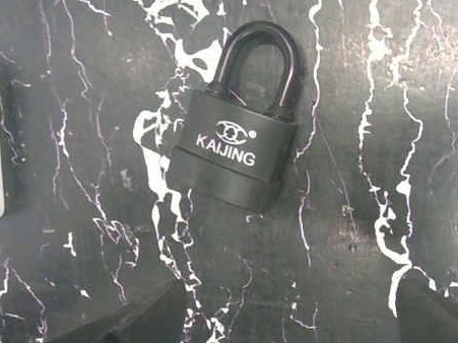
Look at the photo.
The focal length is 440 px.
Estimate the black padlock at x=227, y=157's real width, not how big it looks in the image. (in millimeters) 53 mm or so.
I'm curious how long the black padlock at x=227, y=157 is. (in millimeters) 88 mm.
